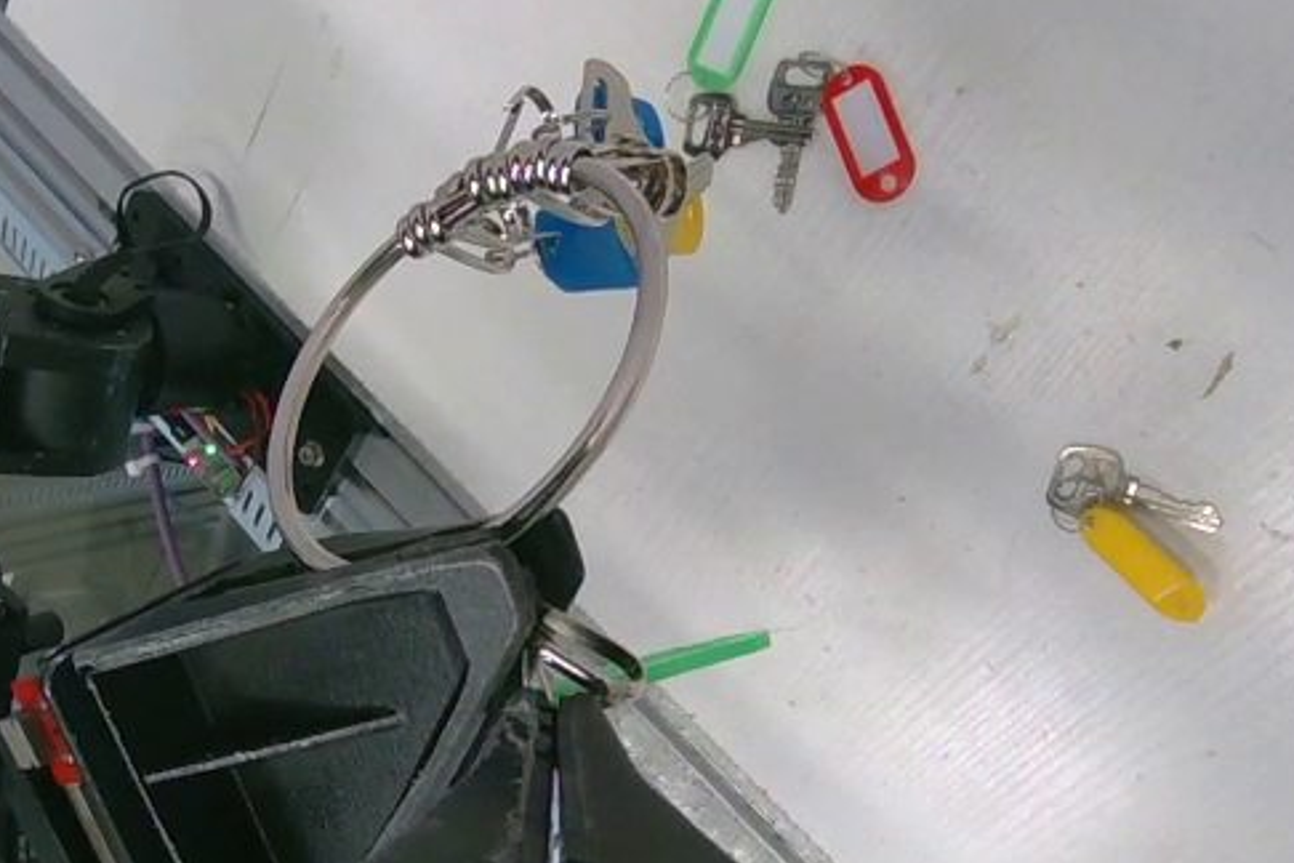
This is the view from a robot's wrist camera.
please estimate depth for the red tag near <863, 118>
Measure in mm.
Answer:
Its depth is about 363 millimetres.
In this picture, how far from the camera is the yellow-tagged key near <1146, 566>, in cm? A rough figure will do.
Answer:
34 centimetres or so.
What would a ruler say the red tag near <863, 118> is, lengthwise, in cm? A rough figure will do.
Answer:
Looks like 5 centimetres.
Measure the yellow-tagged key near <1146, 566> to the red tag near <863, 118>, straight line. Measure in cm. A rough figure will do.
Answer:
I'd say 18 centimetres.
